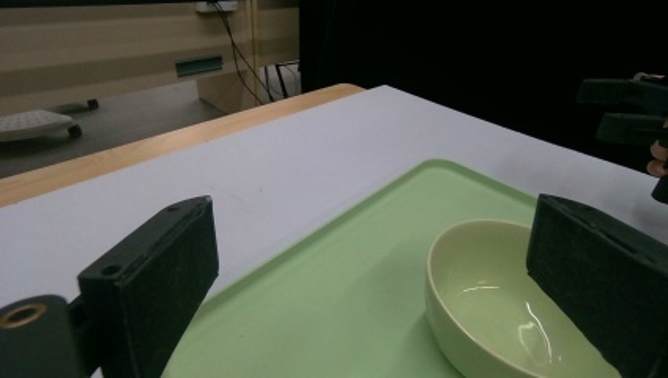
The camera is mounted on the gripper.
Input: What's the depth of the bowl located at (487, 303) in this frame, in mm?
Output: 258 millimeters
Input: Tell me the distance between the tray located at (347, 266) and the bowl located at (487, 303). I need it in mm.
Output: 112 millimeters
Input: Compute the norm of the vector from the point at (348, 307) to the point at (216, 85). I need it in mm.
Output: 1789 millimeters
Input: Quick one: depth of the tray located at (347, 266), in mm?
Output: 289 millimeters
